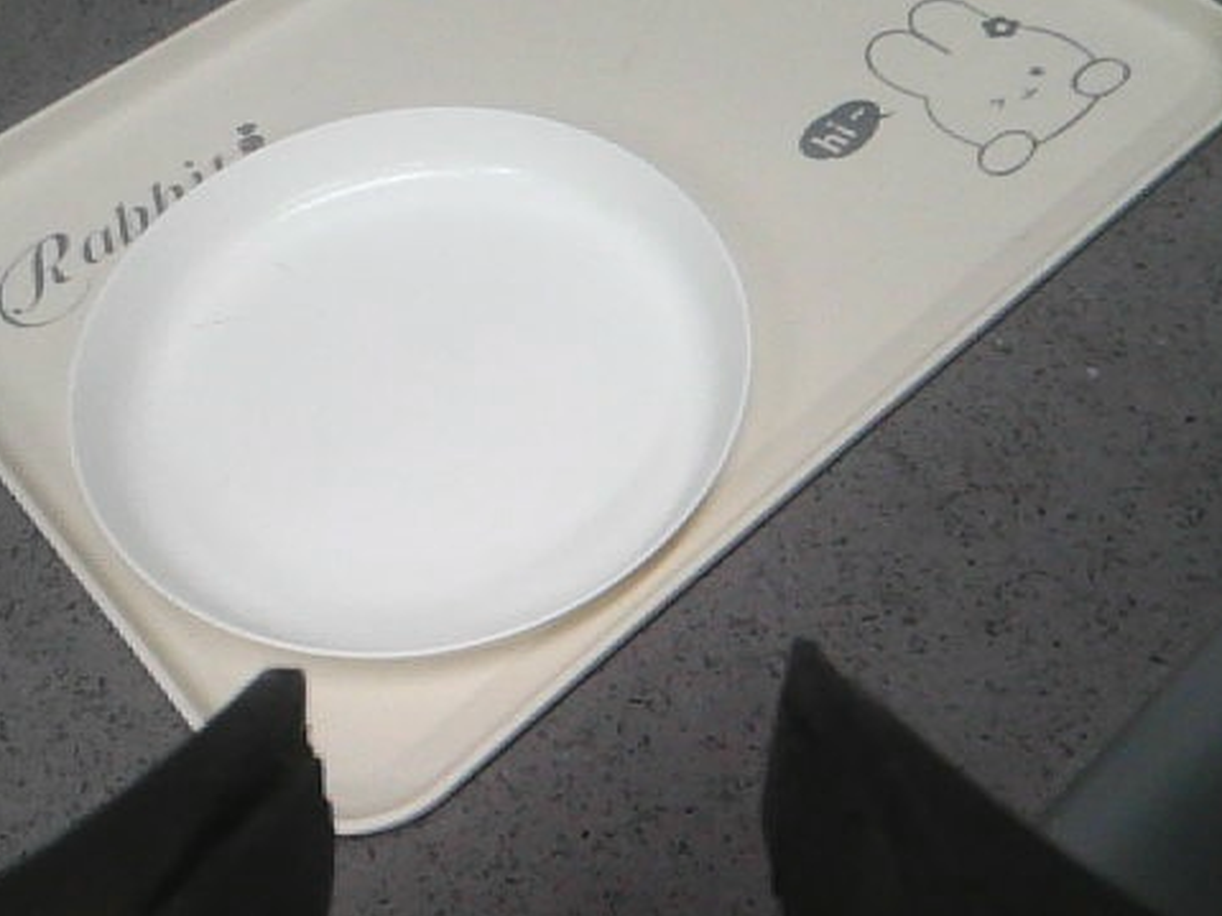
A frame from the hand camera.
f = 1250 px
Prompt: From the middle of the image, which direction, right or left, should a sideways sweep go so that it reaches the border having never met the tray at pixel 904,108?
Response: Left.

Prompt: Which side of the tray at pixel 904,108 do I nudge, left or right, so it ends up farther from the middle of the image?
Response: Left.

